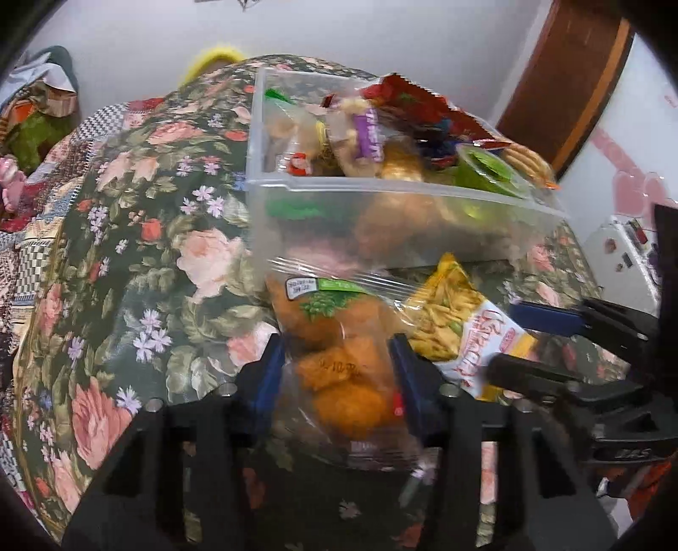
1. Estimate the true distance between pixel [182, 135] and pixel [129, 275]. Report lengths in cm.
17.3 cm or so.
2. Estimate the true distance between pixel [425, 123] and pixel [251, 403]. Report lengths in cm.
17.3 cm or so.
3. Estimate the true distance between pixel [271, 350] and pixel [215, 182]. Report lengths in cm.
13.9 cm or so.
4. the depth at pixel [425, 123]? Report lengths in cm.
About 14.0 cm.
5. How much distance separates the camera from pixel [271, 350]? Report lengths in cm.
Approximately 9.7 cm.
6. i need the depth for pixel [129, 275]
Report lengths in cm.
Close to 11.8 cm.
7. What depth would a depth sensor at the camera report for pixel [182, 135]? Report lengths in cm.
20.6 cm.
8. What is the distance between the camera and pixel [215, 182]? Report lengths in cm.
It's about 17.0 cm away.
